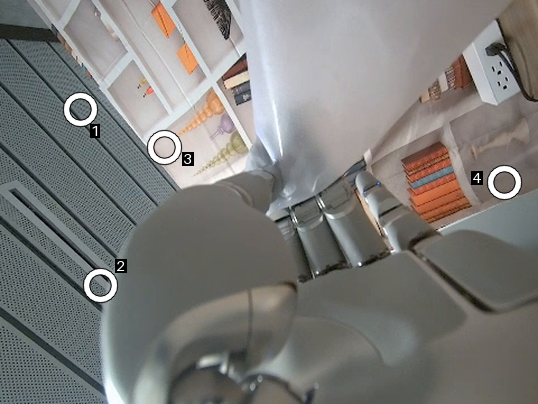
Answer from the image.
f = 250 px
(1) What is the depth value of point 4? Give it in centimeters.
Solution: 53.8 cm
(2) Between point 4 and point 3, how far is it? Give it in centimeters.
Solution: 91.5 cm
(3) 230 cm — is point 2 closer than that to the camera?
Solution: yes
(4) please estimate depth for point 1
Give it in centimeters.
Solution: 152.3 cm
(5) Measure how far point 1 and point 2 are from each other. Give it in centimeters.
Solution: 95.0 cm
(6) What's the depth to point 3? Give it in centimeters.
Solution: 80.6 cm
